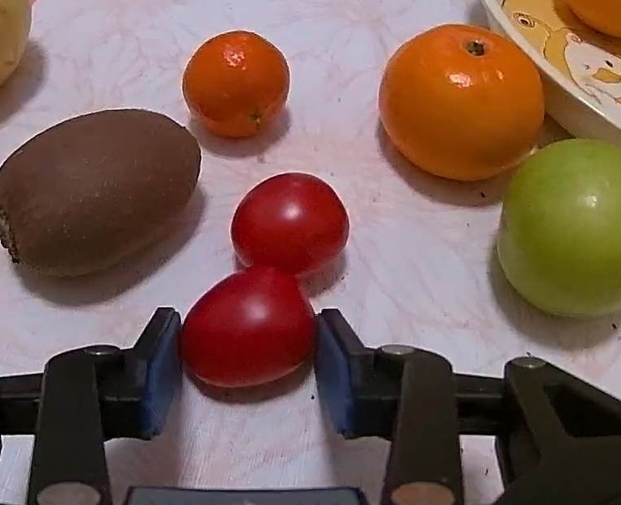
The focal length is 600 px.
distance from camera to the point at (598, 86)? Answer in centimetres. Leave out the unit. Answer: 24.6
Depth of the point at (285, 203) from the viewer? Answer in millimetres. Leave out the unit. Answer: 170
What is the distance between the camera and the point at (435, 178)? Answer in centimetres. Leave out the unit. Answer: 21.3
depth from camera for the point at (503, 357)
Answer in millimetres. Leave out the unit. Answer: 176
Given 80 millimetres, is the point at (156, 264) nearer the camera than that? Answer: No.
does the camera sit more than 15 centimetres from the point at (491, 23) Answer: Yes.
